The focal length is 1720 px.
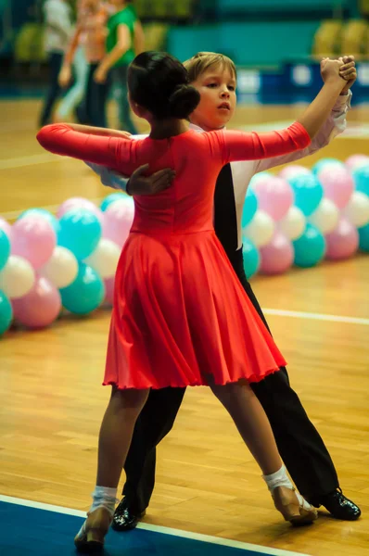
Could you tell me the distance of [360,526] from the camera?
179 inches

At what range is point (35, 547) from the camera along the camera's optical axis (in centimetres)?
437

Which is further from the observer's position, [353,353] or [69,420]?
[353,353]

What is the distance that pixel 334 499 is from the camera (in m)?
4.62

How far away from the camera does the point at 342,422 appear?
237 inches

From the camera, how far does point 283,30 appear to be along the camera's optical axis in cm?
3070

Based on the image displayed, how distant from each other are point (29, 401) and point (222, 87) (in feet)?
7.99

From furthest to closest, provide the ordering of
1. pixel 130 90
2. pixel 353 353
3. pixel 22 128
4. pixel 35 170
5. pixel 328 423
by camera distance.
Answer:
pixel 22 128 > pixel 35 170 > pixel 353 353 > pixel 328 423 > pixel 130 90

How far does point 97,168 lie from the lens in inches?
170

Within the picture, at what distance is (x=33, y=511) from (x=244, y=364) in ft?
3.12

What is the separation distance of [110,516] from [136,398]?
301 millimetres

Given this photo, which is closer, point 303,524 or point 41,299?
point 303,524

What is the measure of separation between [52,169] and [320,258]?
645 cm

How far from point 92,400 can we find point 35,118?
1682cm

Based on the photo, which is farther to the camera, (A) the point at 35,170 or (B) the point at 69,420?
(A) the point at 35,170

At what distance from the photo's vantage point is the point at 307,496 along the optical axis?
462cm

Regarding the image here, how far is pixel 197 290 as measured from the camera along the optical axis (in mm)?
4106

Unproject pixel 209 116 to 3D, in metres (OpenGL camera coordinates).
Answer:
(0.06, 0.42, -4.45)

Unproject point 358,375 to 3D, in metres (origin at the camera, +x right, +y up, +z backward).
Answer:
(0.70, -0.39, -6.94)

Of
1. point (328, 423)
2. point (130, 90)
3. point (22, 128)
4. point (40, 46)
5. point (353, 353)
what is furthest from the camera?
point (40, 46)

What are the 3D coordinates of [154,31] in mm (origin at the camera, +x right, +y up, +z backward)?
(-525, 4308, -30048)

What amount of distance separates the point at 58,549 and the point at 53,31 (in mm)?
15518

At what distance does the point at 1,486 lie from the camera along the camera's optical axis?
5142 millimetres
